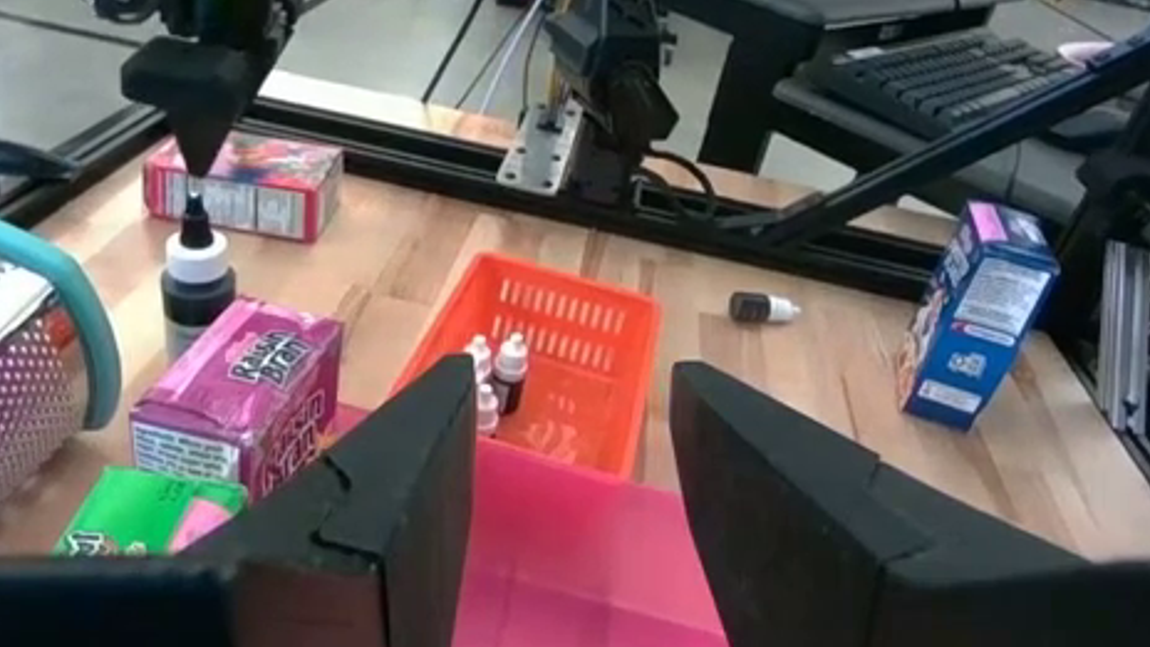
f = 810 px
Hey, can you tell me if the label is wider than 2.1 inches? True or false?
=> false
Is the orange basket at (586, 321) positioned on the right or on the left of the label, as seen in the image?
=> left
With the orange basket at (586, 321) as the destination, does the small pink Raisin Bran carton at (234, 415) travel closer to the camera or farther from the camera?
=> farther
From the camera's view, to reach the label, which way must the small pink Raisin Bran carton at (234, 415) travel horizontally?
=> right
